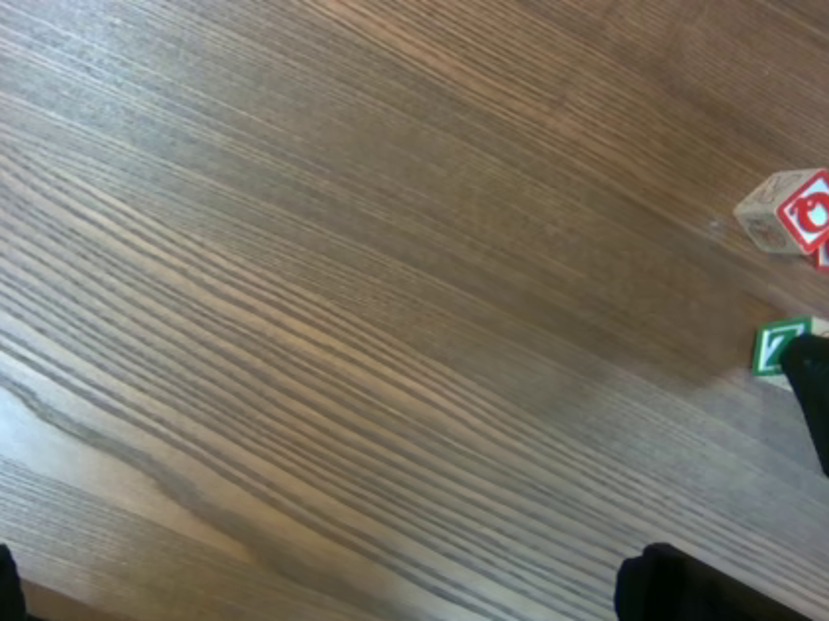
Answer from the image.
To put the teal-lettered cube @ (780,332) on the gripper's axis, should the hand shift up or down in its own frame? Down.
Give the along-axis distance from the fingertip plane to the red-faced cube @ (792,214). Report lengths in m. Approximately 0.226 meters.
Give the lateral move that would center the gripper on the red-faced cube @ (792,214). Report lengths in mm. 218 millimeters to the right.
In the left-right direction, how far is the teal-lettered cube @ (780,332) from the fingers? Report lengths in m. 0.237 meters to the right.
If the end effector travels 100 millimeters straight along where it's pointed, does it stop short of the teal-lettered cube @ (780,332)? Yes.
